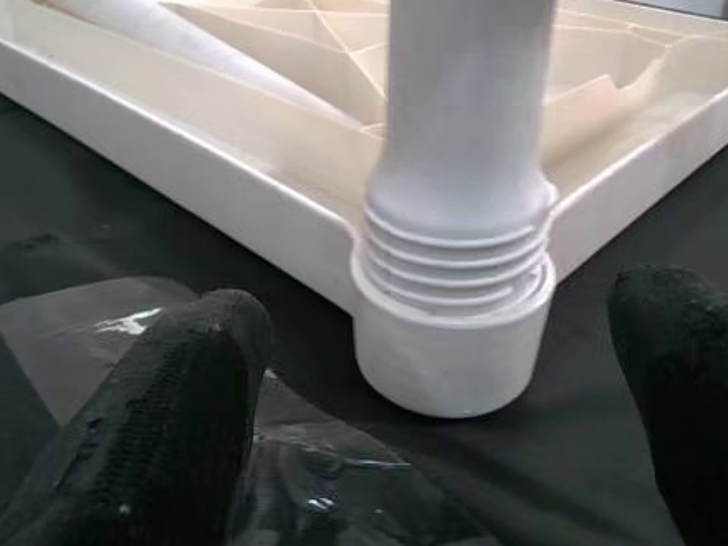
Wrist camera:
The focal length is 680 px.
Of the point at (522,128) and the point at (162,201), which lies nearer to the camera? the point at (522,128)
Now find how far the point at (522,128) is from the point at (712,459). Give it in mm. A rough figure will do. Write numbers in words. ninety-two millimetres
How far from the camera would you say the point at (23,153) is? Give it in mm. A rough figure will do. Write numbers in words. three hundred twenty-eight millimetres
